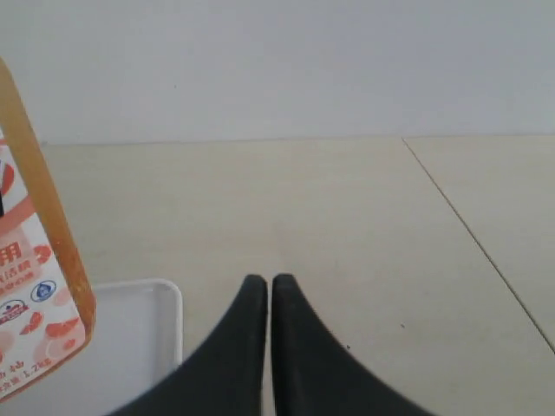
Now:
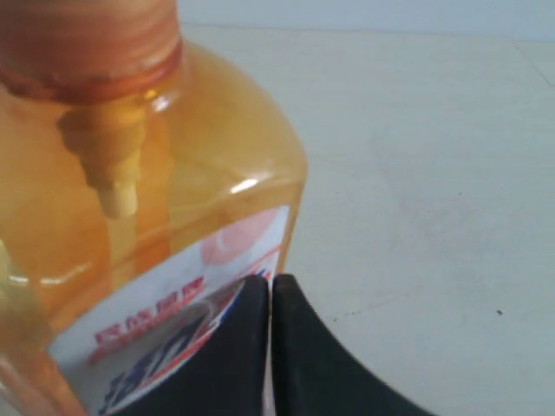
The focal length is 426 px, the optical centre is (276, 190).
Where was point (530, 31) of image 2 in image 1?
[412, 128]
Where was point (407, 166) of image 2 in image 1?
[297, 244]
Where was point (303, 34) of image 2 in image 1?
[231, 141]
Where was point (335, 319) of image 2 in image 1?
hidden
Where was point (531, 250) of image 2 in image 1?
[381, 303]
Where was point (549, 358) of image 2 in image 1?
hidden
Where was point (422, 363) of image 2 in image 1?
hidden
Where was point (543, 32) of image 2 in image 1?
[422, 128]
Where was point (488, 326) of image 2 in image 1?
hidden
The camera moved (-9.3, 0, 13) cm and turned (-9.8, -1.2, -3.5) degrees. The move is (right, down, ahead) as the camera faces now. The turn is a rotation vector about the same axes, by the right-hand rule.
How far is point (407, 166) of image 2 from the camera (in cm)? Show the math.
Match in image 1: (297, 244)
Lens distortion: small
Without the rotation = (297, 244) rotated by (9.8, 1.2, 3.5) degrees = (305, 172)
Shift in x = 305 - 407 = -102 px
Pixels from centre = 305 - 276 = 29 px
Depth = (focal length × move right - pixels from centre × move ahead) / shift = (426 × (-9.3) - 29 × 13) / (-102) = (-3961.8 - 377) / (-102) = -4338.8 / (-102) = 42.5 cm
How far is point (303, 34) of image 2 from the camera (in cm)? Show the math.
Match in image 1: (231, 141)
Lens distortion: small
Without the rotation = (231, 141) rotated by (9.8, 1.2, 3.5) degrees = (244, 63)
Shift in x = 244 - 303 = -59 px
Pixels from centre = 244 - 276 = -32 px
Depth = (focal length × move right - pixels from centre × move ahead) / shift = (426 × (-9.3) - (-32) × 13) / (-59) = (-3961.8 - (-416)) / (-59) = -3545.8 / (-59) = 60.1 cm
